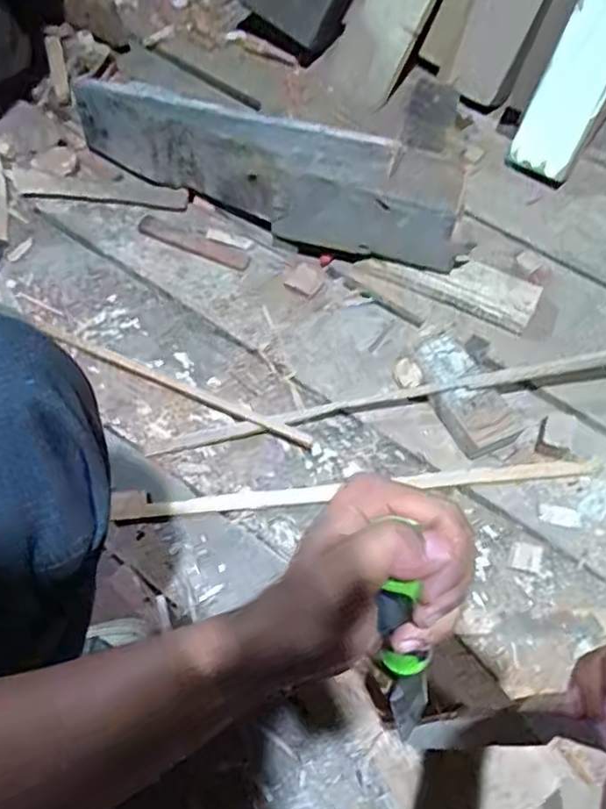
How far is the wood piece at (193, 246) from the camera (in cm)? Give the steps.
Endpoints: (140, 221), (249, 262)
Real size ≈ 15.3 cm
Size in the image = √((249 − 140)² + (262 − 221)²) = 116 px
Focal length ≈ 660 px
Distance = focal length × real size ÷ size in the image = 660 × 15.3 ÷ 116 = 87.1 cm
